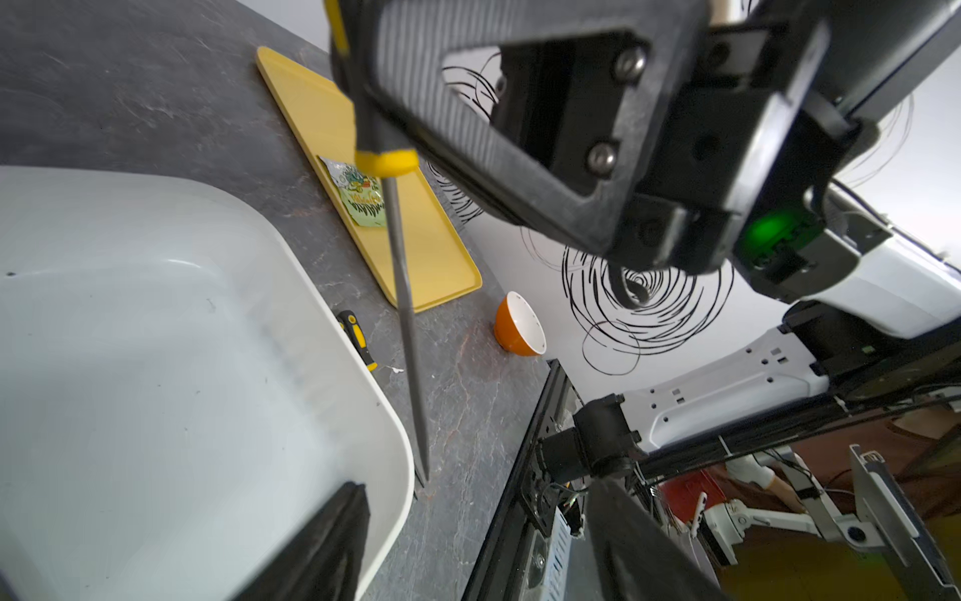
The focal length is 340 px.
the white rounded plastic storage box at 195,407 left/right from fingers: Left 0.17 m.
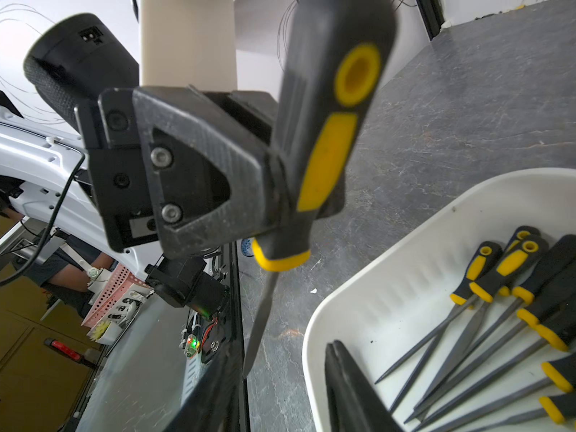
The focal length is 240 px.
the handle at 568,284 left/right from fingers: Right 0.20 m.
